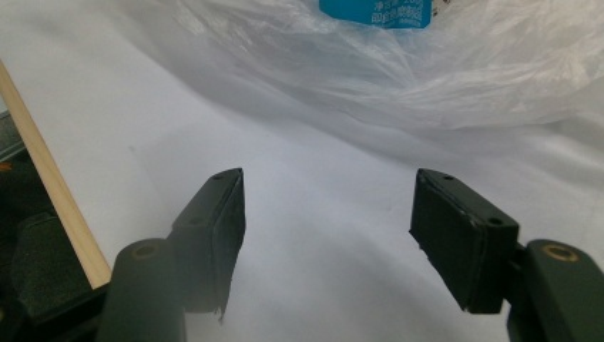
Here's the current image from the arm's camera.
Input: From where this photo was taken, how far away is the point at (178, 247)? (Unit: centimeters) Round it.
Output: Approximately 7 cm.
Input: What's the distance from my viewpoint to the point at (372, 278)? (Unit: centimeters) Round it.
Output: Roughly 13 cm from the viewpoint.
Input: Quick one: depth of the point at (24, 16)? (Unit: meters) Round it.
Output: Approximately 0.28 m.
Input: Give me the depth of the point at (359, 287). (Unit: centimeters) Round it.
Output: Roughly 13 cm.
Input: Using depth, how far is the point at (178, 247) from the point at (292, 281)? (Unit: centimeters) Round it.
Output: 7 cm
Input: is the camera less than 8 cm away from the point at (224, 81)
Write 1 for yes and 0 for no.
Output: 0
